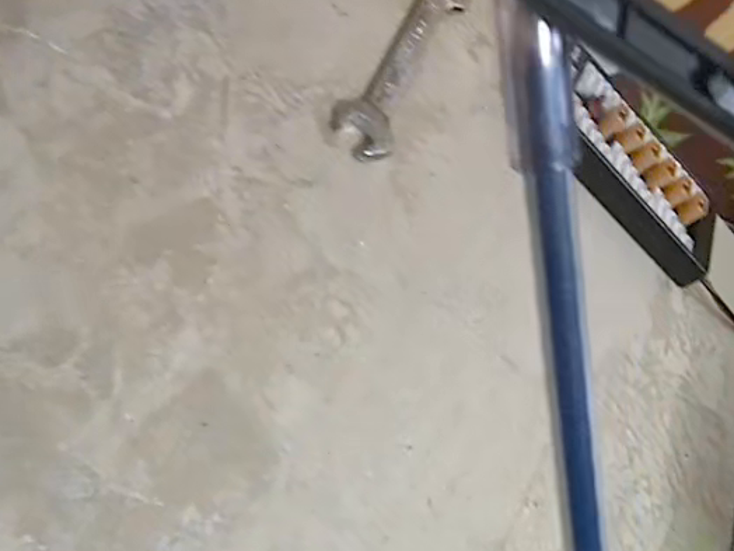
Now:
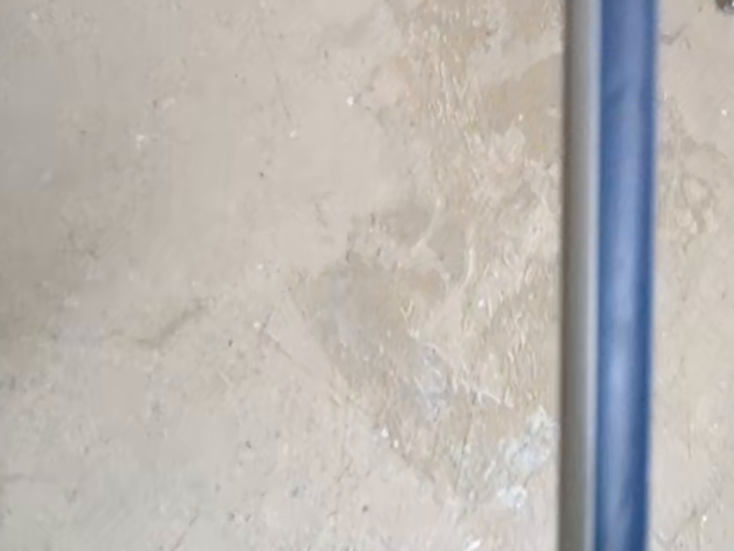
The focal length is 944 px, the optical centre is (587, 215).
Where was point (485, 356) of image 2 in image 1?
[134, 462]
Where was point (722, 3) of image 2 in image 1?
[357, 154]
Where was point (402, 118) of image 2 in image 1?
[47, 255]
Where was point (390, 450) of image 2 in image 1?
out of view
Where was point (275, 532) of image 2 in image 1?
out of view
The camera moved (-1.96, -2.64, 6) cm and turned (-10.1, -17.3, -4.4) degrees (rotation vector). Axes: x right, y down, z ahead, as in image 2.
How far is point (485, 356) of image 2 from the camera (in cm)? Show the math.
Match in image 1: (134, 462)
Lens distortion: small, but non-square pixels can throw off triangulation
Depth ≈ 24.9 cm
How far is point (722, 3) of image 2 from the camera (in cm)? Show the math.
Match in image 1: (357, 154)
Lens distortion: small, but non-square pixels can throw off triangulation
Depth ≈ 33.8 cm
